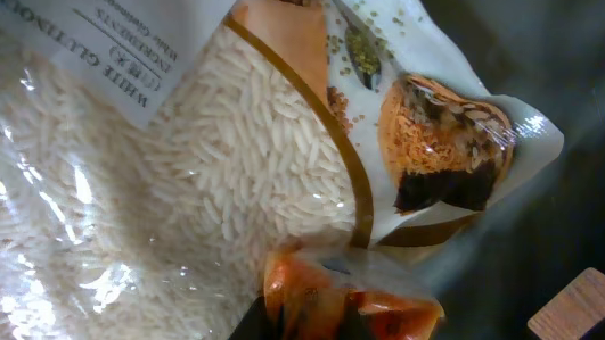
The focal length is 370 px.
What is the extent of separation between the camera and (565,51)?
100mm

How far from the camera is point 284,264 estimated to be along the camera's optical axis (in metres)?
0.077

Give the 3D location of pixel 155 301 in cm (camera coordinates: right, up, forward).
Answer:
(-3.7, -3.3, 9.1)

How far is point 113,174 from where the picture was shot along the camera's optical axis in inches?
3.11

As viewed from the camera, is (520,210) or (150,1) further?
(520,210)

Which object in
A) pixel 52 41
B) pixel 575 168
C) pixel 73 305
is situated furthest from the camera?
pixel 575 168

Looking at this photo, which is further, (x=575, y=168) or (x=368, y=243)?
(x=575, y=168)

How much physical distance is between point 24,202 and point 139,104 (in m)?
0.035

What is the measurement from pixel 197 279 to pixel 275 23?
0.062 meters

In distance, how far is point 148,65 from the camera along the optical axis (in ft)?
0.238

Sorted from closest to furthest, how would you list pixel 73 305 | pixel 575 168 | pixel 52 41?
pixel 52 41
pixel 73 305
pixel 575 168

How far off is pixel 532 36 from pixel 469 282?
0.241ft

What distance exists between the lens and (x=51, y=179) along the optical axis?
3.10 inches

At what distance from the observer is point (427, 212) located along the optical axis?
0.087 metres

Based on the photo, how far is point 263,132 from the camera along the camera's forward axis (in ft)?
0.259

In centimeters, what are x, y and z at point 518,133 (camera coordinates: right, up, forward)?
(5.0, 0.8, 8.5)

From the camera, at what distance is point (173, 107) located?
0.076 meters

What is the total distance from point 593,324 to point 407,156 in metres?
0.075

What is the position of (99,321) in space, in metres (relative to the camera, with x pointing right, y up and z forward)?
(-0.051, -0.038, 0.092)

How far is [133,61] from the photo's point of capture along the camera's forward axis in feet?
0.236

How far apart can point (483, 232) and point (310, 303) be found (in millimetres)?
69

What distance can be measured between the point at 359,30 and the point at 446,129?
0.093ft

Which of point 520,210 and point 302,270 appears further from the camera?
point 520,210
